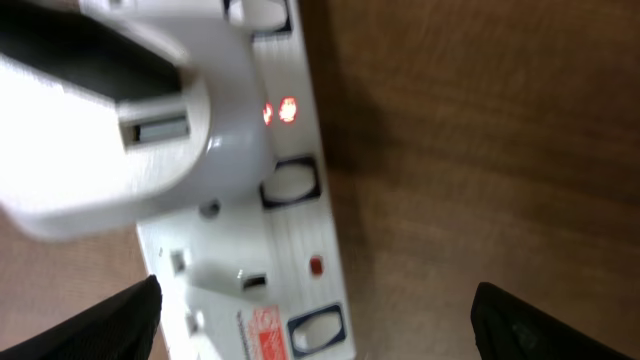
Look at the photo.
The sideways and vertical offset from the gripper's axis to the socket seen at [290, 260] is 0.9 cm left and 0.2 cm up.
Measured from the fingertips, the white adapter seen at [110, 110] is 7.1 cm away.
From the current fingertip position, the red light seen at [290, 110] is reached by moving 0.8 cm left, 4.8 cm up and 3.1 cm forward.
